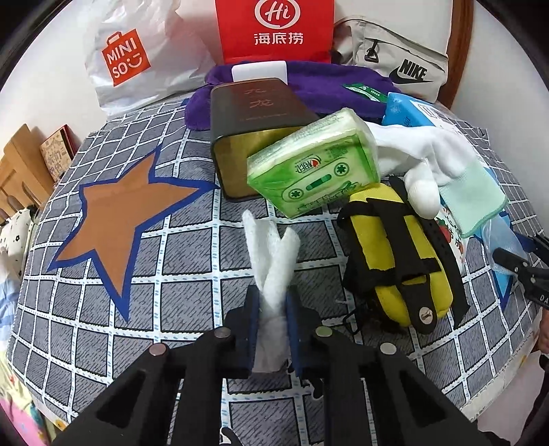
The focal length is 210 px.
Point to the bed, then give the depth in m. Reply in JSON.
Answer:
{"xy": [178, 261], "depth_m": 0.137}

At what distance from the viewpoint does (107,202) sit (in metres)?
0.170

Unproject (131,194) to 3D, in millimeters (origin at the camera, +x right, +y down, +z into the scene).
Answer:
(-138, -44, 173)

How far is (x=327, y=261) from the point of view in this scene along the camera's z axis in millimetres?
137

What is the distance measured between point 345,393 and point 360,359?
0.021m

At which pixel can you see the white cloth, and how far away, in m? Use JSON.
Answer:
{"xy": [273, 261], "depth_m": 0.125}

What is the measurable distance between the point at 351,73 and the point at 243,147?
0.396 m

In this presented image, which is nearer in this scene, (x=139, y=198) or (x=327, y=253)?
(x=327, y=253)

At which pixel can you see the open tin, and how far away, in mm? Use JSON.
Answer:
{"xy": [252, 137], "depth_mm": 119}

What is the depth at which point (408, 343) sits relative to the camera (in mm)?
107

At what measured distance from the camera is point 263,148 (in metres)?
0.127

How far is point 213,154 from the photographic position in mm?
124

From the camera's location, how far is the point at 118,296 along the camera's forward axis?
123 mm

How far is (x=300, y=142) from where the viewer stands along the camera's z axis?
0.106m

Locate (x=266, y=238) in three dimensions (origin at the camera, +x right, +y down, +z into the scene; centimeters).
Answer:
(-0.3, 0.0, 13.3)

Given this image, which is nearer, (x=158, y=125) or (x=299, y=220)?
(x=299, y=220)

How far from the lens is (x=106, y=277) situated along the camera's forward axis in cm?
13.1

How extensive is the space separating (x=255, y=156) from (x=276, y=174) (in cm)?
2.0

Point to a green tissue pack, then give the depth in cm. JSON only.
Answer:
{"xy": [316, 168], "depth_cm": 11.5}

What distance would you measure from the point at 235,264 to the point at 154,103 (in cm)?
38.0

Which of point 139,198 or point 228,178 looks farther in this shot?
point 139,198
